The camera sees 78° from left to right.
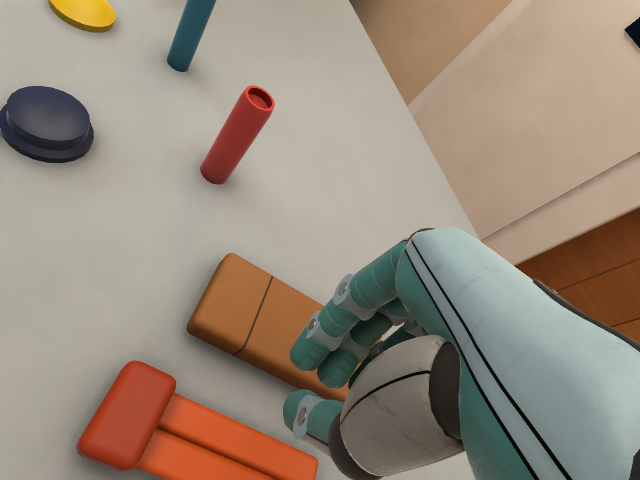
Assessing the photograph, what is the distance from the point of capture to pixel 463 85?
1.595 metres

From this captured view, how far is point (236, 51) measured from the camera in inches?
16.58

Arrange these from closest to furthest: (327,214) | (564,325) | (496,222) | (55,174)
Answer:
(564,325), (55,174), (327,214), (496,222)

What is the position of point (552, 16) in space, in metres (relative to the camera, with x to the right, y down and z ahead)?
(0.785, -0.754, 1.337)

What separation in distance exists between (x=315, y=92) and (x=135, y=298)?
1.072 ft

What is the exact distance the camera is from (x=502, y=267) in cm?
10.8

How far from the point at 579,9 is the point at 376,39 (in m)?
1.012

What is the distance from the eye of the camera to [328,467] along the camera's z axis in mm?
262

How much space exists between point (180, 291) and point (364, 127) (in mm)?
325

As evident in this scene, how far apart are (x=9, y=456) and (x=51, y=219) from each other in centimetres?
12.7

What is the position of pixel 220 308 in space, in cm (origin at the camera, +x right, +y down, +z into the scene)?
(-6.3, 4.3, 24.9)

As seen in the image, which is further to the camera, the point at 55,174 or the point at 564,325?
the point at 55,174

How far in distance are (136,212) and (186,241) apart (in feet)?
0.125

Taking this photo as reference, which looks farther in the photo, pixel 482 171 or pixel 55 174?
pixel 482 171

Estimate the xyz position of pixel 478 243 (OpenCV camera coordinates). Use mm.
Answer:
(49, 1, 123)

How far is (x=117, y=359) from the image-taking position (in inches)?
8.80

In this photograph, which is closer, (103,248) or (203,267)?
(103,248)

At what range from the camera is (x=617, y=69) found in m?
1.217

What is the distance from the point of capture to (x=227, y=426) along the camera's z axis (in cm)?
23.1

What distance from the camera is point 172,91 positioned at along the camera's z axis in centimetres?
34.3

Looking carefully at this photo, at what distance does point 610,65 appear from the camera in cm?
122.9

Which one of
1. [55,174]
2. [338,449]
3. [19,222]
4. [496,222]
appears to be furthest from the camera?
[496,222]

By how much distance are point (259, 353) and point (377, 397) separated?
0.162 meters
